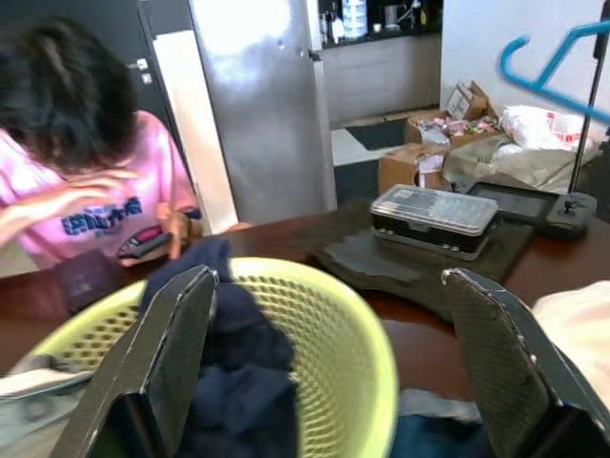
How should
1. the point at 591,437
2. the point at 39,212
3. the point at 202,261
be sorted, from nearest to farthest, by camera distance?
1. the point at 591,437
2. the point at 202,261
3. the point at 39,212

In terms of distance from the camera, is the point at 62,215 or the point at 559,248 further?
the point at 62,215

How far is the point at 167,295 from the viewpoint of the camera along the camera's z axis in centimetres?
8.6

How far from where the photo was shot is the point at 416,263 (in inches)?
18.92

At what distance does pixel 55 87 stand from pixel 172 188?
28.7 centimetres

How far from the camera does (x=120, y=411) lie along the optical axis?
0.062 meters

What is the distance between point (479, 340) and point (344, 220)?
506 millimetres

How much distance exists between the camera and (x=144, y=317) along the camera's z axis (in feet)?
0.259

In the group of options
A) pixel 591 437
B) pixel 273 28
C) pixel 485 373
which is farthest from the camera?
pixel 273 28

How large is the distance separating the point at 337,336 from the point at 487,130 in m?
1.820

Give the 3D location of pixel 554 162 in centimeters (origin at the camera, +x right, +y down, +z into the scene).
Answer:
(88.1, -22.8, 139.9)

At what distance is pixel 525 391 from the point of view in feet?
0.234

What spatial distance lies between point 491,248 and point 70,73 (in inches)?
23.51

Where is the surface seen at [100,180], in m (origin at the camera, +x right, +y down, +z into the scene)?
(-0.342, -0.075, 0.642)

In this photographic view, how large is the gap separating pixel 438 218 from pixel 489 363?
1.381ft

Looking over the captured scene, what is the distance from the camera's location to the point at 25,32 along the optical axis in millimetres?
508

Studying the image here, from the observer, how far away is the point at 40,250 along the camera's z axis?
68.6 centimetres

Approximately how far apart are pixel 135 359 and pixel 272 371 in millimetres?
282

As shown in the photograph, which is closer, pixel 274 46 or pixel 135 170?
pixel 135 170

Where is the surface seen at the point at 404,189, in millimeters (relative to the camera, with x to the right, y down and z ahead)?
(138, -53, 565)

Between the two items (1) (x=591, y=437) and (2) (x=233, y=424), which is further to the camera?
(2) (x=233, y=424)

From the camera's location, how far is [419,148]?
5.495ft

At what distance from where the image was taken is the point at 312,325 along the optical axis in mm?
364
